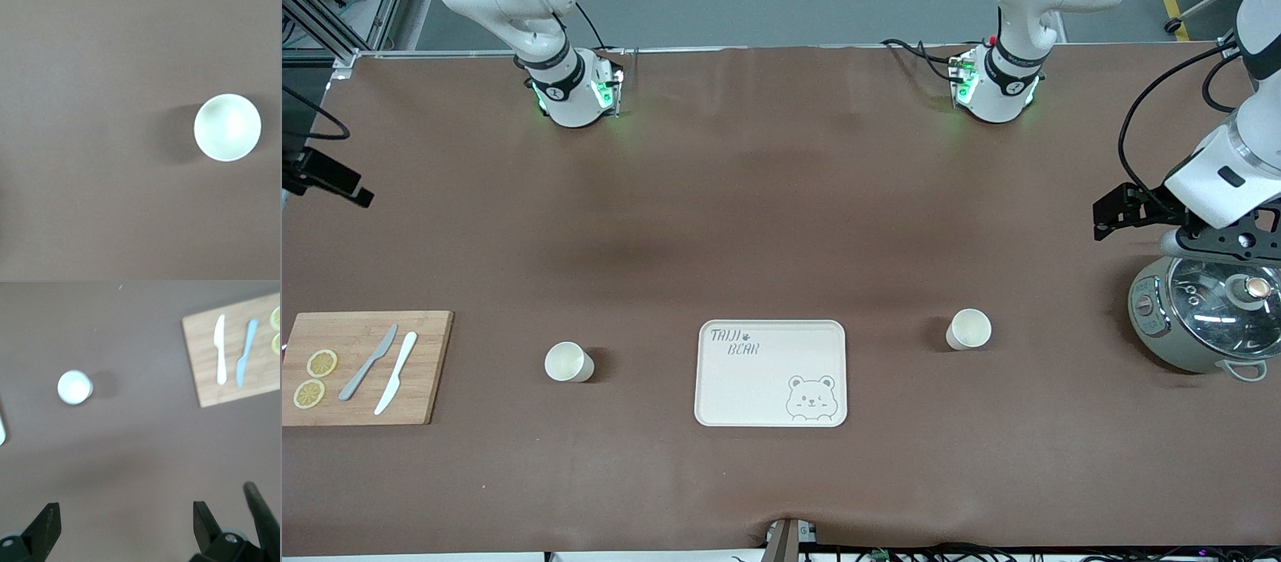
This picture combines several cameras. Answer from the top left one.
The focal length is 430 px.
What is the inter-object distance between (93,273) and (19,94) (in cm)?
27.1

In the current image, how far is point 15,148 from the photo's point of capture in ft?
1.946

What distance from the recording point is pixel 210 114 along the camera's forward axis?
0.521 meters

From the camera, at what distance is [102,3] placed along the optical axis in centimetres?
56.7

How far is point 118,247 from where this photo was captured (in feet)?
1.972

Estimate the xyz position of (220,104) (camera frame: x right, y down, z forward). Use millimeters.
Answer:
(96, -42, 513)

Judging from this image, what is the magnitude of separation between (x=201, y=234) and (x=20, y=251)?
25.8 cm

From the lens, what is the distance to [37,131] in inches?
23.19

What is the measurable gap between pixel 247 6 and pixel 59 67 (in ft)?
0.848

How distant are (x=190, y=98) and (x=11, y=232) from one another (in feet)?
1.029

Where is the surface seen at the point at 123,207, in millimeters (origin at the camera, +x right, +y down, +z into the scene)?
(-23, 94, 595)

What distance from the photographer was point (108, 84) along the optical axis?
578mm

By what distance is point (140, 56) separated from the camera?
1.875 feet

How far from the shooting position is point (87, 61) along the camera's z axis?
1.889 ft

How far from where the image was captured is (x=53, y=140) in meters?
0.589

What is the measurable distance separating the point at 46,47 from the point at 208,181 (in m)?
0.283

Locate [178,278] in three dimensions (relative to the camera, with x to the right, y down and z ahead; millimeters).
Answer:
(55, 197, 602)

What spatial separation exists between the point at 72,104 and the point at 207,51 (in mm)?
193
